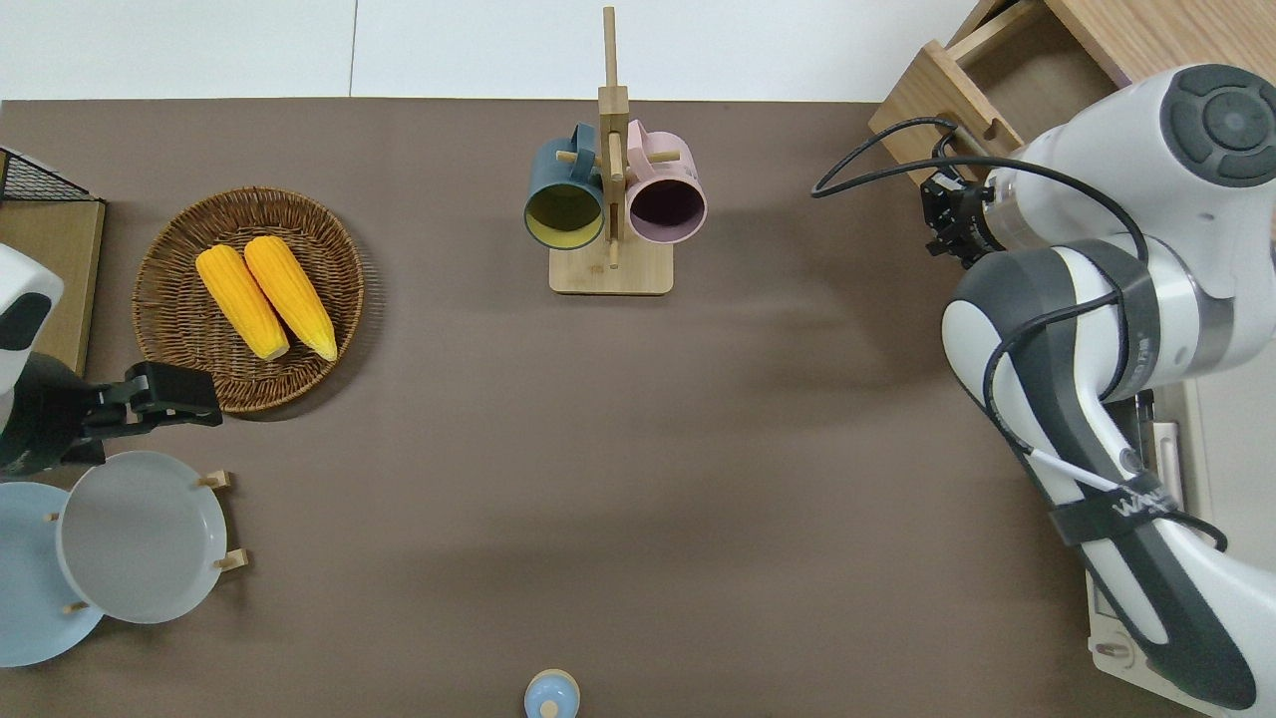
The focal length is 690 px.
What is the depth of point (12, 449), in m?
0.369
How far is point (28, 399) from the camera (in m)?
0.369
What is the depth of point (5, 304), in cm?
33.7
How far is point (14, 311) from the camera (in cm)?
34.0
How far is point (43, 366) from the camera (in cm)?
38.8
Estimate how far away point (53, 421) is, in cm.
38.5
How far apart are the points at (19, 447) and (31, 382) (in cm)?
3.5
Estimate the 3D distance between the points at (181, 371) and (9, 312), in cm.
12.0
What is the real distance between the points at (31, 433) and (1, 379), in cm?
4.6
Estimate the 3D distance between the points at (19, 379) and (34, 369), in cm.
1.4
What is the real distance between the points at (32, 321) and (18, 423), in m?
0.058
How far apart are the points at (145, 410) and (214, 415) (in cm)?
5.3
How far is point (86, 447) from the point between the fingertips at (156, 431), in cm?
4.5
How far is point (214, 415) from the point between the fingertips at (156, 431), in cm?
5.4
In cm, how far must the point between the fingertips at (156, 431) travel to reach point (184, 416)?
7.3
